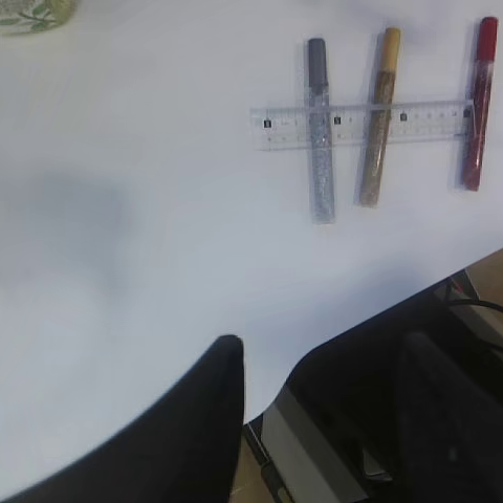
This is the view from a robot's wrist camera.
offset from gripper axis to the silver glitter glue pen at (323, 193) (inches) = right 0.1 and down 1.2
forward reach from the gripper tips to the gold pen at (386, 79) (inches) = 11.3
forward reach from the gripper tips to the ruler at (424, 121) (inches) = 11.7
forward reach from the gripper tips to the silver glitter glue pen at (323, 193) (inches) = 10.0
